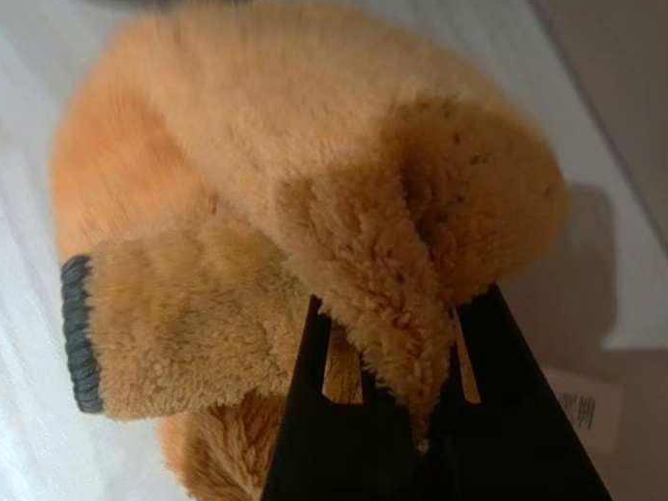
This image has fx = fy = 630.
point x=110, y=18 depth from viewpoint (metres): 0.182
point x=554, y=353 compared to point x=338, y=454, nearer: point x=338, y=454
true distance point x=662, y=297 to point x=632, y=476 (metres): 0.056
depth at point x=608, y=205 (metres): 0.196
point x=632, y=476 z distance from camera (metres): 0.190
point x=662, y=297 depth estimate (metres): 0.197
